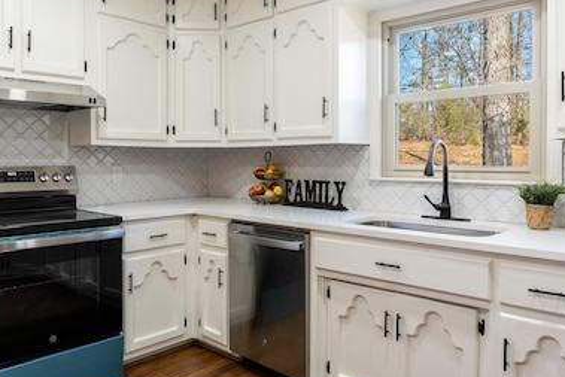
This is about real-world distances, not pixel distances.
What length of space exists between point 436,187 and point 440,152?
0.68 feet

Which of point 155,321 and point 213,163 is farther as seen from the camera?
point 213,163

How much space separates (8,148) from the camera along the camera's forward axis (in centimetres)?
286

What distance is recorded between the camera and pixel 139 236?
9.43 feet

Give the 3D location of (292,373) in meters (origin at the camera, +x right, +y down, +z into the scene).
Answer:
(0.05, 0.95, 2.62)

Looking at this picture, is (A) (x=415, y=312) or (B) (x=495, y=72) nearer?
(A) (x=415, y=312)

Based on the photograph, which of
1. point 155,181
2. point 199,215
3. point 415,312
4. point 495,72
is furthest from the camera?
point 155,181

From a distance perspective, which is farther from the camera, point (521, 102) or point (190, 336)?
point (190, 336)

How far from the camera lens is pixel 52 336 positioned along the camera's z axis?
8.09 ft

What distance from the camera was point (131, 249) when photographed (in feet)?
9.31

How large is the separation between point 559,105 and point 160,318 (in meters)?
2.38

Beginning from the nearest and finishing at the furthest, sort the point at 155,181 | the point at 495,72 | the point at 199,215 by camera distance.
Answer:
the point at 495,72
the point at 199,215
the point at 155,181

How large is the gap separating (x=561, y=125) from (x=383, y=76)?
117 cm

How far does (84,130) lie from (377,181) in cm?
179

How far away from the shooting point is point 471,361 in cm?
202

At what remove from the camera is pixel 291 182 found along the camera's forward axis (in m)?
3.39

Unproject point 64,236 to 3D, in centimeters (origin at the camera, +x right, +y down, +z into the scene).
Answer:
(-108, 23, 246)

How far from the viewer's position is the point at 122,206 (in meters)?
3.30

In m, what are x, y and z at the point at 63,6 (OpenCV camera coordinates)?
(-1.26, -1.04, 2.79)

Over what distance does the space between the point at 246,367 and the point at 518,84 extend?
6.93 feet

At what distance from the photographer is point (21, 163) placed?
2914 millimetres

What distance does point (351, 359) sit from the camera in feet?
7.94

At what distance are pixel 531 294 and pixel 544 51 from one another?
123cm
